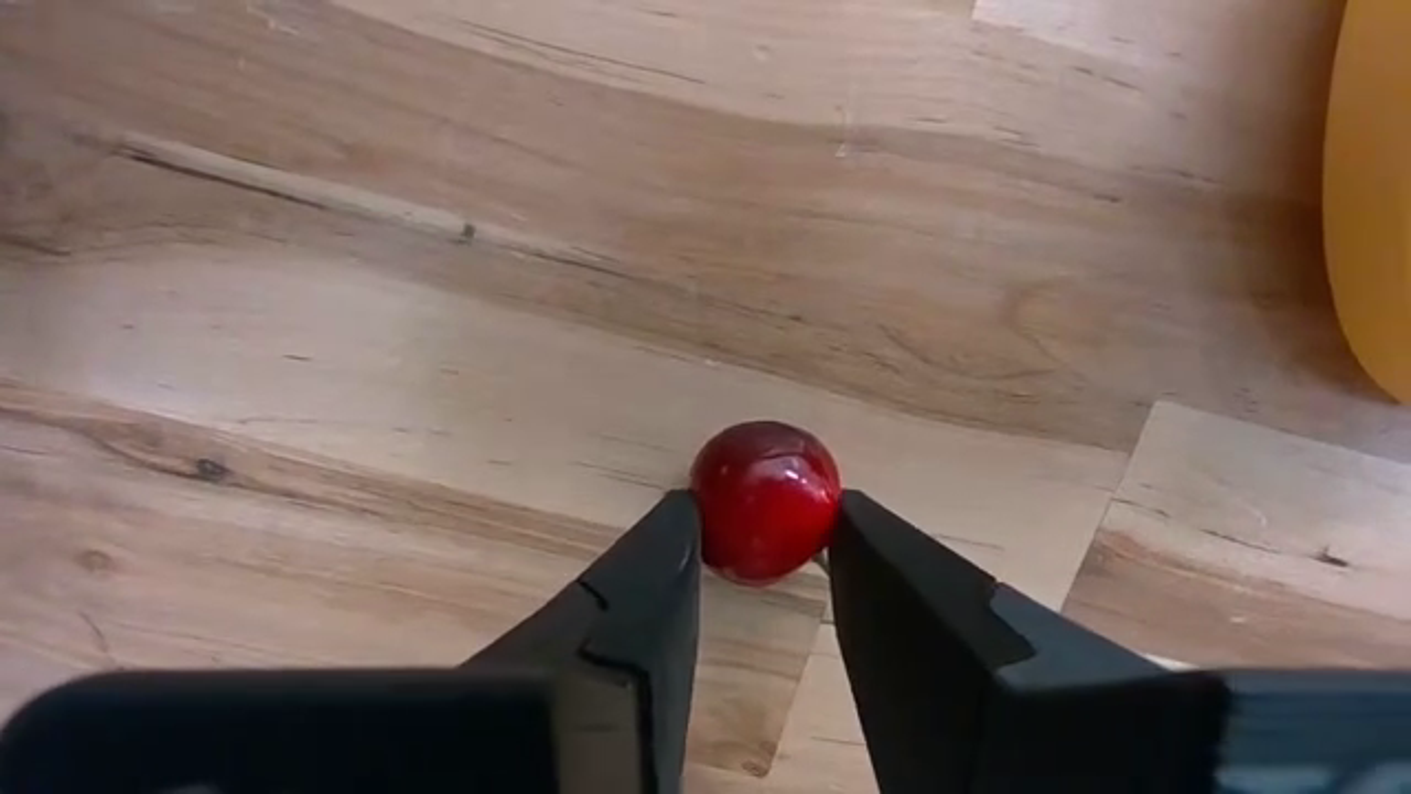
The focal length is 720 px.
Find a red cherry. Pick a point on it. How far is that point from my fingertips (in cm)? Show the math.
Where the fingertips would meet: at (776, 528), depth ≈ 11.0 cm
Red cherry: at (766, 486), depth ≈ 9.5 cm
Ahead = object depth − fingertip depth = 9.5 − 11.0 = -1.5 cm
Right of the fingertips ≈ -0.3 cm
Down from the fingertips ≈ -0.8 cm
Straight-line distance = √(ahead² + right² + down²) = √((-1.5)² + (-0.3)² + (-0.8)²) = 1.7 cm
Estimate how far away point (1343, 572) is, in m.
0.122
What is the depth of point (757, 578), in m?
0.101
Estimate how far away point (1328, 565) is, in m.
0.122
